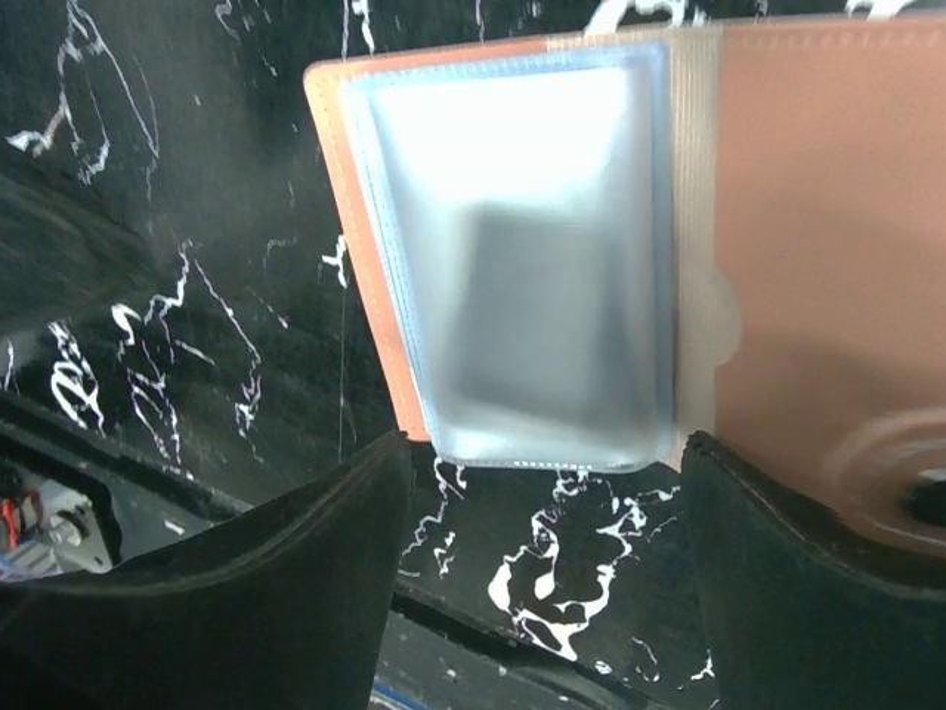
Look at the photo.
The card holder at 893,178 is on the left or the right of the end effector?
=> right
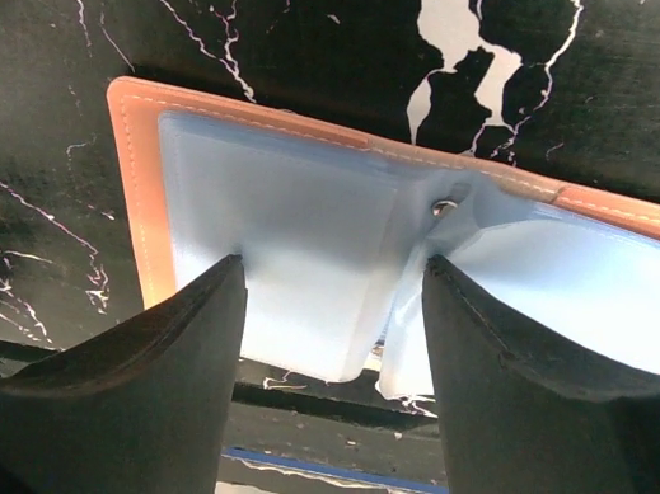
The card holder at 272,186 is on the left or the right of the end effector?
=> left
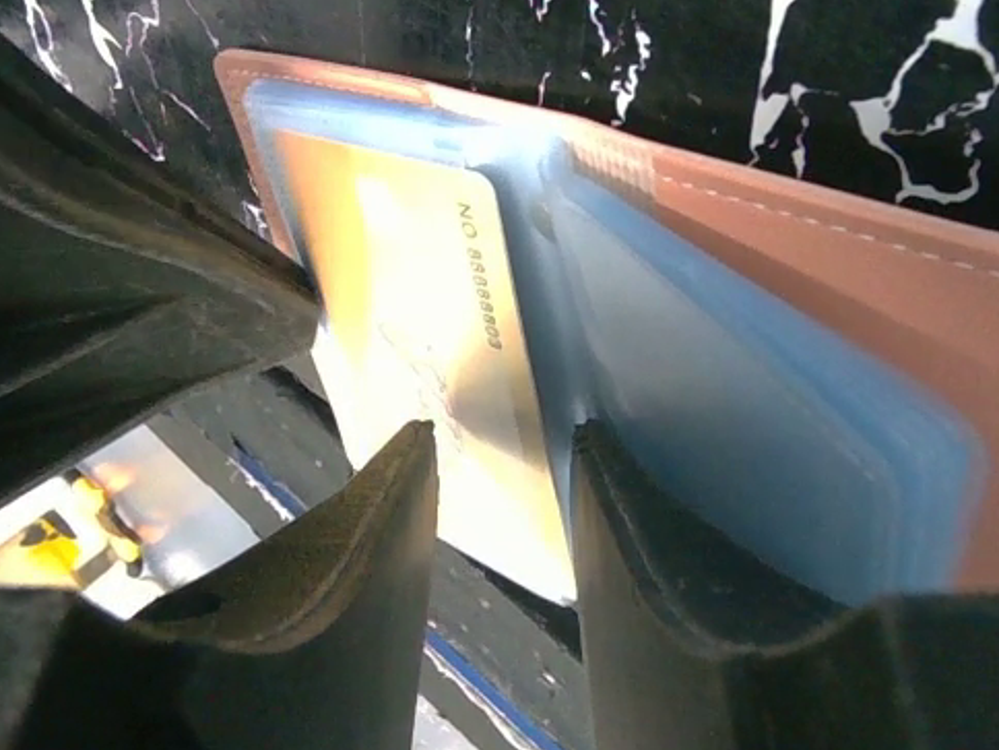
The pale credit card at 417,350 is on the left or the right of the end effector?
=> left
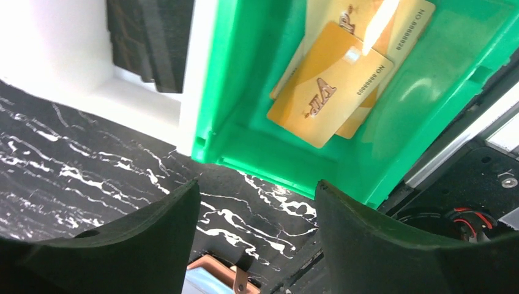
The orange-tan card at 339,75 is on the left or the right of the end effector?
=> right
